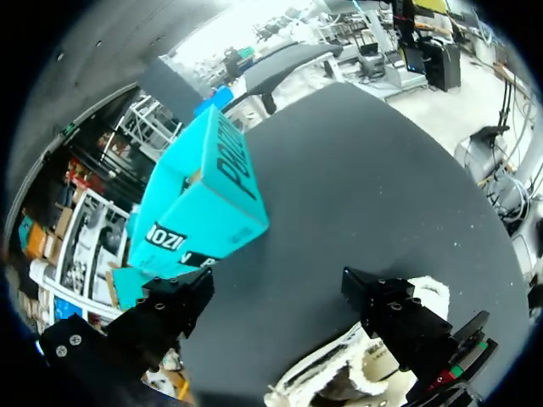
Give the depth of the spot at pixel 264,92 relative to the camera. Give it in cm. 96.6 centimetres.
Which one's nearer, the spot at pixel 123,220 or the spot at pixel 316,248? The spot at pixel 316,248.
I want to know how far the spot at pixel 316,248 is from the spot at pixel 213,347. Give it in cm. 28.0 centimetres.
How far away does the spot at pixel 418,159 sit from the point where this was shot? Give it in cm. 21.8 centimetres.
